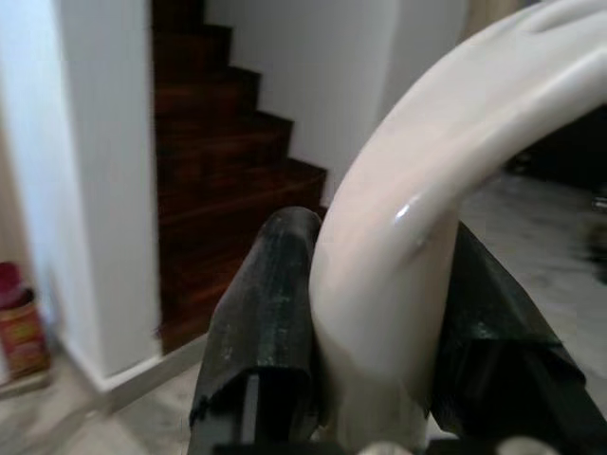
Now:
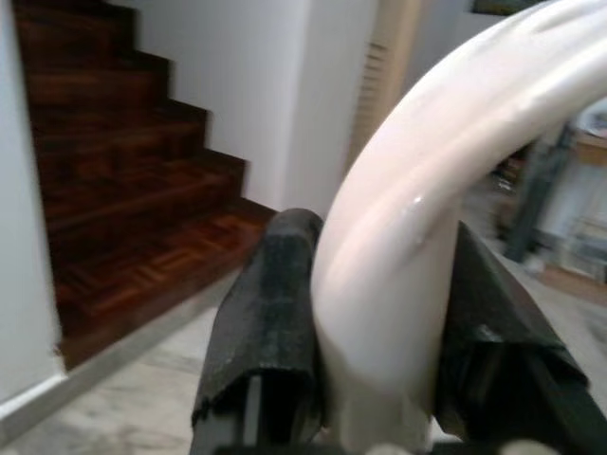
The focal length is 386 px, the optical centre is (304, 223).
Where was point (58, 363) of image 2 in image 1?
[156, 346]
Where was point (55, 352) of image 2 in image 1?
[155, 336]
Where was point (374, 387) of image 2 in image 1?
moved
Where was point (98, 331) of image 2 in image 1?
[190, 321]
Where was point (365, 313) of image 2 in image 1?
moved
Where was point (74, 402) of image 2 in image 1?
[166, 384]
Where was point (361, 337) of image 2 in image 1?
moved
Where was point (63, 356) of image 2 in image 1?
[161, 341]
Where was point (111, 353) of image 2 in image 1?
[199, 342]
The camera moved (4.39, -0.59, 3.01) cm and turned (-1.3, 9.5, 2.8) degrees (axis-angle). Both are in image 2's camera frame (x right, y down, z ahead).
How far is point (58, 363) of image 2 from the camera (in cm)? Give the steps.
Same point in image 1: (156, 346)
Lens distortion: small
Without the rotation = (156, 346) rotated by (1.3, -9.5, -2.8) degrees = (85, 355)
Shift in x = 85 - 58 = 27 px
Pixels from centre = 85 - 304 = -219 px
Depth = (focal length * move right - pixels from centre * move ahead) / shift = (386 * 4.39 - (-219) * 3.01) / 27 = (1694.54 - (-659.19)) / 27 = 2353.73 / 27 = 87.2 cm
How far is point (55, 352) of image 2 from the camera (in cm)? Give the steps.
Same point in image 1: (155, 336)
Lens distortion: small
Without the rotation = (155, 336) rotated by (1.3, -9.5, -2.8) degrees = (83, 345)
Shift in x = 83 - 55 = 28 px
Pixels from centre = 83 - 304 = -221 px
Depth = (focal length * move right - pixels from centre * move ahead) / shift = (386 * 4.39 - (-221) * 3.01) / 28 = (1694.54 - (-665.21)) / 28 = 2359.75 / 28 = 84.3 cm
